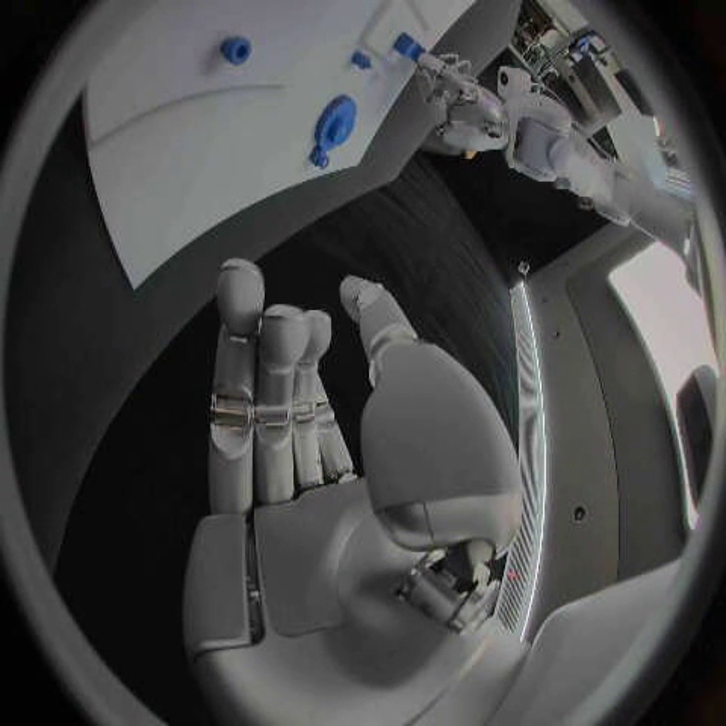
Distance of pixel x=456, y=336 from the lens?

114.1 cm or so.

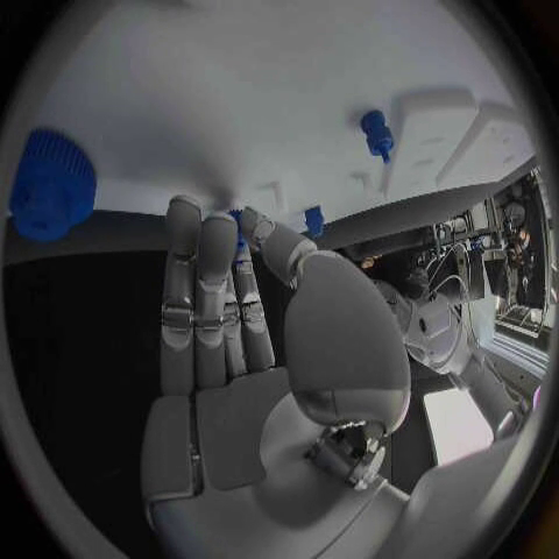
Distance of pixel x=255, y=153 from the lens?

7.6 cm or so.

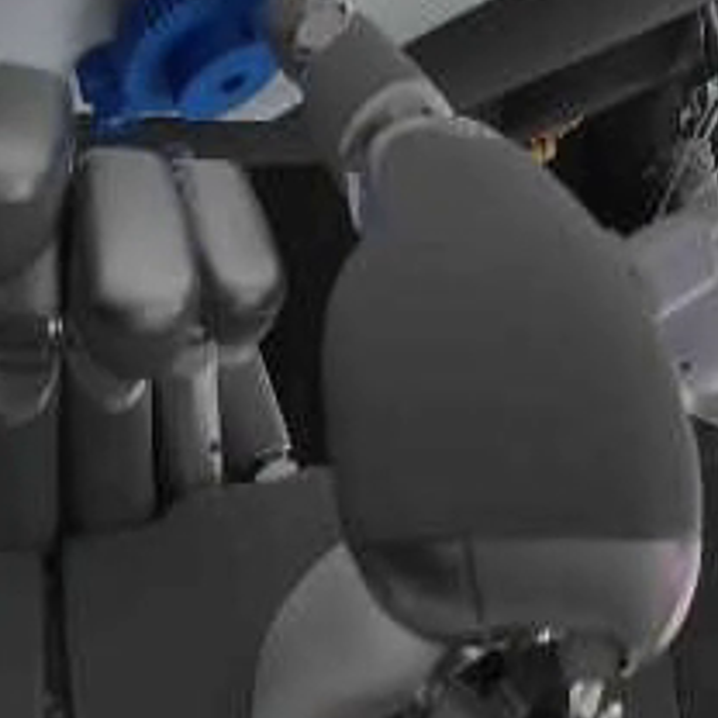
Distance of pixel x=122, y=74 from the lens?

10.7 cm or so.

